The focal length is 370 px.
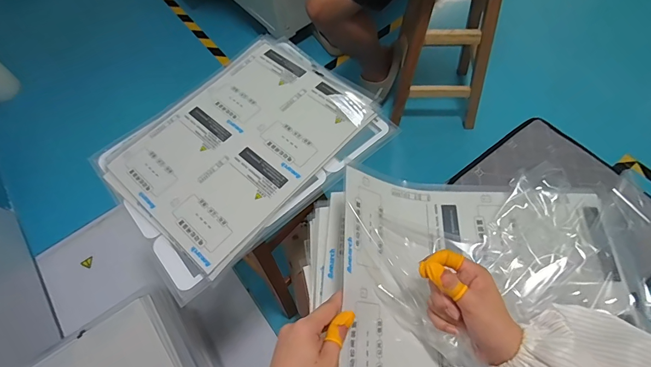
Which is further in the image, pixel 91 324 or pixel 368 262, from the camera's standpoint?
pixel 91 324

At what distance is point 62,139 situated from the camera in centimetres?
205.1

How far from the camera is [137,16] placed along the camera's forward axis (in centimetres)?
238.0

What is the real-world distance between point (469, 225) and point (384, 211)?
119 millimetres

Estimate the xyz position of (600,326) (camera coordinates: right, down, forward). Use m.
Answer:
(0.283, 0.147, 0.378)

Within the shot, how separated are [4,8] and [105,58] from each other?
518 mm

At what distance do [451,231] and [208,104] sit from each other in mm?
468

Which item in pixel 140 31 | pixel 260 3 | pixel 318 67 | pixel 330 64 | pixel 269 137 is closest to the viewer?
pixel 269 137

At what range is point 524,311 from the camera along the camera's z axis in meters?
0.419

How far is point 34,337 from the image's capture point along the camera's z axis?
1.103m

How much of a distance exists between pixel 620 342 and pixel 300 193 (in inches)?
16.42

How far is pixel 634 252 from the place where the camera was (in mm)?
416

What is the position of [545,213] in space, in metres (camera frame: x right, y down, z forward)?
(0.281, 0.039, 0.470)

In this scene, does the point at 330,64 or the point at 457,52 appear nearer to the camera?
the point at 457,52

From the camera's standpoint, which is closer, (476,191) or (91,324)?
(476,191)

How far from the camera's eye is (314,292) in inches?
19.58

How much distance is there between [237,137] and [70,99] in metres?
2.017

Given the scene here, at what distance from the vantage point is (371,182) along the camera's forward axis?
0.483m

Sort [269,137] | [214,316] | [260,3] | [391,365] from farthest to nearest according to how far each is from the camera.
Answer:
[260,3]
[214,316]
[269,137]
[391,365]

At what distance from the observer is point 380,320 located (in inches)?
17.01

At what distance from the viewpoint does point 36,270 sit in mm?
1299

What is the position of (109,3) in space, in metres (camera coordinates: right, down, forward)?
(-1.324, -1.106, 2.252)

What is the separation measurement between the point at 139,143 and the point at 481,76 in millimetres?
1006
